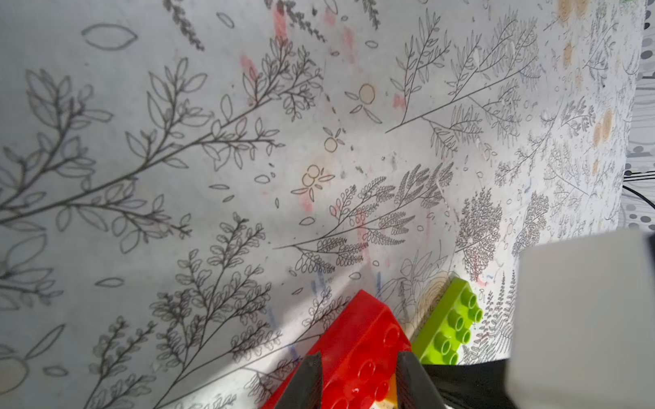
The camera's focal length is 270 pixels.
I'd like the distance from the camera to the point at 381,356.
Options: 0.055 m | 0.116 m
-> 0.116 m
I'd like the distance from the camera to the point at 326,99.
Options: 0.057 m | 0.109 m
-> 0.109 m
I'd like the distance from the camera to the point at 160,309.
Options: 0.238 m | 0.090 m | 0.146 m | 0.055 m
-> 0.090 m
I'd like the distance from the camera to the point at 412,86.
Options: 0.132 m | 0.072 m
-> 0.132 m
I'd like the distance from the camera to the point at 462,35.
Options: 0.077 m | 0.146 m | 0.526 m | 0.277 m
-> 0.146 m
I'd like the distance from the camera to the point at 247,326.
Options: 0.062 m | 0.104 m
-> 0.104 m
